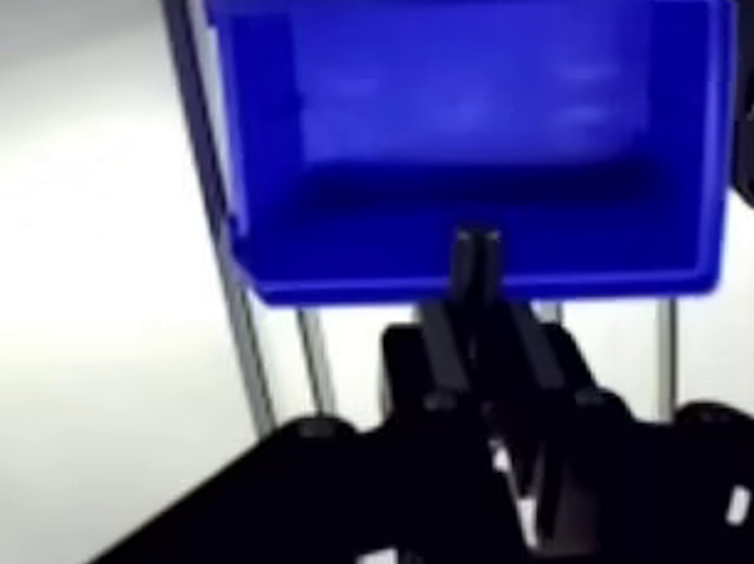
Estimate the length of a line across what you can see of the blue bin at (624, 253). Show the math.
True size ≈ 17.2 cm
Edges: (222, 143), (733, 131)
Apparent size = √((733 - 222)² + (143 - 131)²) = 511 px
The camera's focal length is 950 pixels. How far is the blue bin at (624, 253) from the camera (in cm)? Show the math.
Depth = focal length × true size / apparent size = 950 × 17.2 / 511 = 32.0 cm
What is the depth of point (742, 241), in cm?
36.1
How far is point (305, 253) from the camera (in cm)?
32.9
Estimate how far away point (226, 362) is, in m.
0.393
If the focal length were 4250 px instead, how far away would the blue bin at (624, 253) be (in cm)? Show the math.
Depth = focal length × true size / apparent size = 4250 × 17.2 / 511 = 143.1 cm
